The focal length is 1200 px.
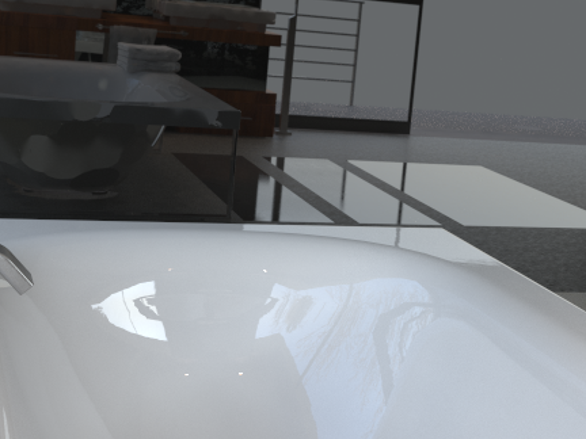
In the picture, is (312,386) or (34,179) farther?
(34,179)

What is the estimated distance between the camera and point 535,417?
7.18 feet

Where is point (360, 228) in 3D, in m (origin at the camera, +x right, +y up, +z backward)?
(0.17, -0.02, -3.08)

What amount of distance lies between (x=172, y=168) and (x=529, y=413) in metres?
2.18

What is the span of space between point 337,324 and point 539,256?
6.46ft

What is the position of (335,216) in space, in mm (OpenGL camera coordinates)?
(155, 12, -4337)

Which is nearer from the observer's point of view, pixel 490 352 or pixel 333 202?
pixel 490 352

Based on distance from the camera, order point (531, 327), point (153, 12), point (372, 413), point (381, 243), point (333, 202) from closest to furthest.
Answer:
point (531, 327) < point (372, 413) < point (381, 243) < point (153, 12) < point (333, 202)

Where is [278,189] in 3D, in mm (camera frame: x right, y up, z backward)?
(-47, 108, -4260)

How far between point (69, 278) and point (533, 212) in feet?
7.70

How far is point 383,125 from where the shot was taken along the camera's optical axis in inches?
170

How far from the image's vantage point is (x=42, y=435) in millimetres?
2343

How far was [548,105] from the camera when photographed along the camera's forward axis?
4.47 metres

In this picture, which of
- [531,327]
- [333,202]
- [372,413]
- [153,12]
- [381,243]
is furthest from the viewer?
[333,202]

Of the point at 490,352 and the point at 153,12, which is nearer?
the point at 490,352

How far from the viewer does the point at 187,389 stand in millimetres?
2773

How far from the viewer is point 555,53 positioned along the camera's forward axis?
443 centimetres

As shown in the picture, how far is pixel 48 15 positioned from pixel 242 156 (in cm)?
79

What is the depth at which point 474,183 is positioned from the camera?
446 cm

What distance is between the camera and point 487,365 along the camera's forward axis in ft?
7.89

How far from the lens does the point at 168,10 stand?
403 cm

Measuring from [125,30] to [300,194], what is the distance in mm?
828

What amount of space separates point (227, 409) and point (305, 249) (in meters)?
0.41
